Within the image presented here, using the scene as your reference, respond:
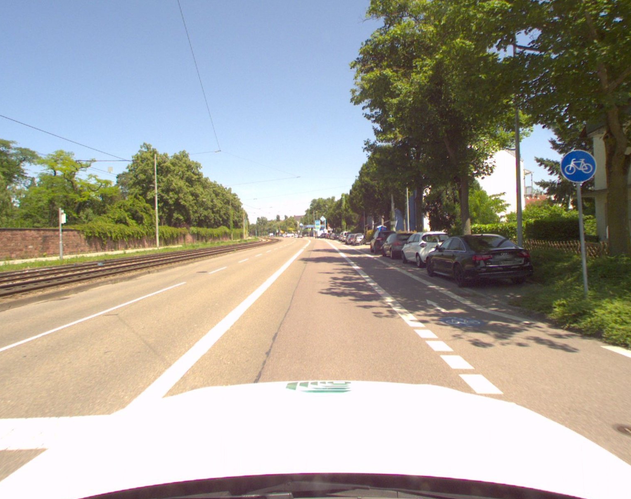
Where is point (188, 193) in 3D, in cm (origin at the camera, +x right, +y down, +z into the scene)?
(-2088, -912, 6515)

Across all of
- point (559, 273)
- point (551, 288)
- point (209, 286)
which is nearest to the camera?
point (551, 288)

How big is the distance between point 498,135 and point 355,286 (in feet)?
39.5

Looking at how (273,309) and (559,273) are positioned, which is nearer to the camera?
(273,309)

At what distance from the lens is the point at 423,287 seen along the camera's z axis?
11645 millimetres

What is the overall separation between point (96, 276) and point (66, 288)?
4963mm

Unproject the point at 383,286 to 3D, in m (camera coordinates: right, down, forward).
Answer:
(2.01, 1.06, 11.89)

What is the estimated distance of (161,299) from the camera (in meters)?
10.2

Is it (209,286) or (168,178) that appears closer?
(209,286)

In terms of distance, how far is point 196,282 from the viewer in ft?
44.7

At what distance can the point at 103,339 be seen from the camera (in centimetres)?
620

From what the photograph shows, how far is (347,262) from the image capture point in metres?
21.3

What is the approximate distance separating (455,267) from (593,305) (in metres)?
5.23

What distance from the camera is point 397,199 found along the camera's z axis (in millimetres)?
46322

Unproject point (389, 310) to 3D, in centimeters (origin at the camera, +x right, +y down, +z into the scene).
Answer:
(150, 120, 822)

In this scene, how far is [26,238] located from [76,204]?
33705mm

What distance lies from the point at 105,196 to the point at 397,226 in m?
44.0

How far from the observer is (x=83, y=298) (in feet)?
36.9

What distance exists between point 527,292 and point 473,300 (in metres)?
1.18

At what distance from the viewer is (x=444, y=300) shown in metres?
9.56

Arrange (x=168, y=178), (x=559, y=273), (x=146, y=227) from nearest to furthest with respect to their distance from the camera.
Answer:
(x=559, y=273)
(x=146, y=227)
(x=168, y=178)

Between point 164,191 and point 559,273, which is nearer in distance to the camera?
point 559,273

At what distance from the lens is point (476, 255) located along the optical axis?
1074 centimetres
